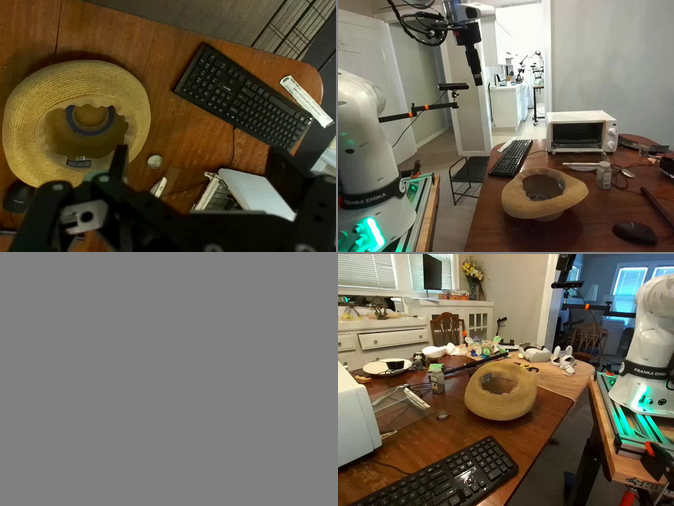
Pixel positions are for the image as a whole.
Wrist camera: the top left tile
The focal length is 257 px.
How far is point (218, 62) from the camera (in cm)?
61.8
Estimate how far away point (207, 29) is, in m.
1.295
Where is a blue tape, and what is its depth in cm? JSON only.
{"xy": [83, 132], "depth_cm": 62.7}
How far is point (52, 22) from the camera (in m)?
0.519
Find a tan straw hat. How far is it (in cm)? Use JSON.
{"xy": [30, 123], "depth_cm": 48.4}
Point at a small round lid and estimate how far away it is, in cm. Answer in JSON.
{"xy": [154, 161], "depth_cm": 72.1}
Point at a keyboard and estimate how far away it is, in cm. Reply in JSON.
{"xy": [244, 97], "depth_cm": 68.1}
